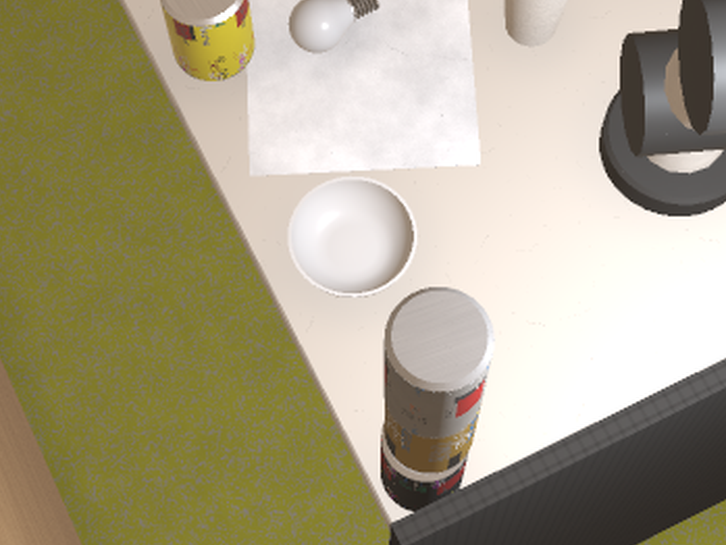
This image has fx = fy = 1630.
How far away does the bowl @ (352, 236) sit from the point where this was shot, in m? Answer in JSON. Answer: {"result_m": 1.39}
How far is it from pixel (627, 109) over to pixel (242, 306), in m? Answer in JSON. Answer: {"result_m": 0.85}
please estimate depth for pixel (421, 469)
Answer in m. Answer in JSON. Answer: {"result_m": 1.18}
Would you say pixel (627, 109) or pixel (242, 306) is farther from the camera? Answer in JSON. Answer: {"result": "pixel (242, 306)"}
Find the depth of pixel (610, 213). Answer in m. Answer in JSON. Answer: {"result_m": 1.40}
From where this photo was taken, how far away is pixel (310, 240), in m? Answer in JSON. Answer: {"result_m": 1.38}
